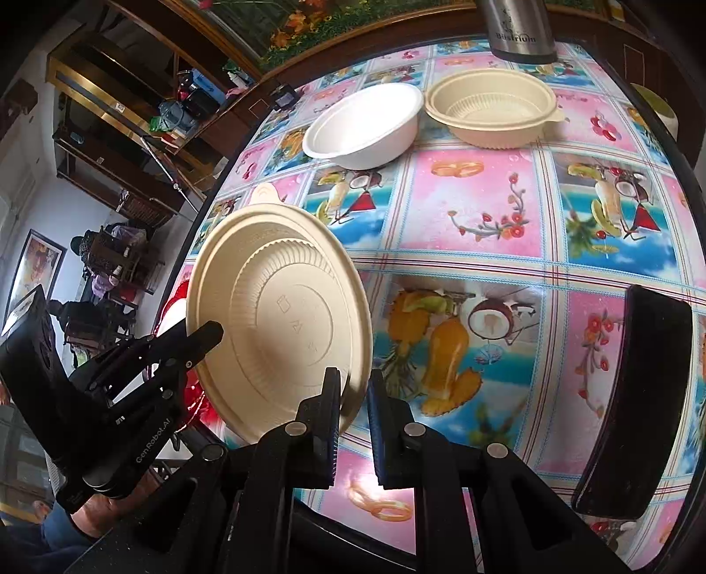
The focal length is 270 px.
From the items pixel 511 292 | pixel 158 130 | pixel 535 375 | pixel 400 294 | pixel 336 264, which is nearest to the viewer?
pixel 336 264

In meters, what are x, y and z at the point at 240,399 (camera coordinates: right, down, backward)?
(-0.077, 0.067, -0.174)

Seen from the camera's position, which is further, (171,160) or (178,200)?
(178,200)

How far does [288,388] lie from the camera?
0.174 metres

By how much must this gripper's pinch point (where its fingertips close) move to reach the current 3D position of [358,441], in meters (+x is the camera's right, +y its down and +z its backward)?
(0.006, 0.067, -0.059)

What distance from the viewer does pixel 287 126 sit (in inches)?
18.15

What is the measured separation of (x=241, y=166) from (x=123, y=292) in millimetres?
3507

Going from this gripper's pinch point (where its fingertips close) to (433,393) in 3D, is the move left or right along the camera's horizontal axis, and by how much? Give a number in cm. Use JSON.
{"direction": "right", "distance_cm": 5.8}

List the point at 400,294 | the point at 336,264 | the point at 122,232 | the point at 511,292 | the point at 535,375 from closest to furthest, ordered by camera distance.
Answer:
the point at 336,264
the point at 535,375
the point at 511,292
the point at 400,294
the point at 122,232

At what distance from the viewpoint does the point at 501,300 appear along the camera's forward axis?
17.3cm

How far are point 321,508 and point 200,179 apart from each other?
8.475 ft

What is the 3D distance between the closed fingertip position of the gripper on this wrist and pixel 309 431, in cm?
5.4

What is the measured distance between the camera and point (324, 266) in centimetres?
15.8

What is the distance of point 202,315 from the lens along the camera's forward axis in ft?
0.581

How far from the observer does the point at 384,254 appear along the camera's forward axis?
0.776 ft

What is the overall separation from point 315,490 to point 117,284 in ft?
11.287

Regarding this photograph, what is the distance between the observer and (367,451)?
181 millimetres

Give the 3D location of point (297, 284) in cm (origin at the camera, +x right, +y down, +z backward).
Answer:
(-3.3, -1.3, -17.2)

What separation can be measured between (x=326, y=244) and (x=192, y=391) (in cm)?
25.2

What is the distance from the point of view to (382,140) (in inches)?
8.63

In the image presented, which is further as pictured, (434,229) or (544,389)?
(434,229)

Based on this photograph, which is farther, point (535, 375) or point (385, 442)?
point (535, 375)

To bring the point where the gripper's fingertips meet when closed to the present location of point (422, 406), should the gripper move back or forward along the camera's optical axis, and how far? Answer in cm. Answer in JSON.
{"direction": "forward", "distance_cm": 4.7}

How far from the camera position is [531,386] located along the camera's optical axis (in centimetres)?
14.3

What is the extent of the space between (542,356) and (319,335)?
0.489ft

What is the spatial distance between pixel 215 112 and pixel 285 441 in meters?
1.848

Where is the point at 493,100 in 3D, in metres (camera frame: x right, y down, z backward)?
(0.175, -0.246, -0.221)
